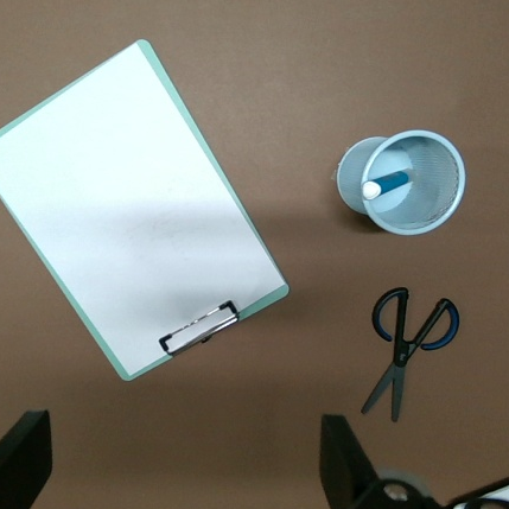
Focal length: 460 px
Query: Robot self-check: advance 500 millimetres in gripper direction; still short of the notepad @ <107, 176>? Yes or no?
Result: No
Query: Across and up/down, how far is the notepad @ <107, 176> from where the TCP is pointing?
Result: Left by 106 millimetres and up by 109 millimetres
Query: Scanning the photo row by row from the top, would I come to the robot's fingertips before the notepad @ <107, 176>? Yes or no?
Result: No
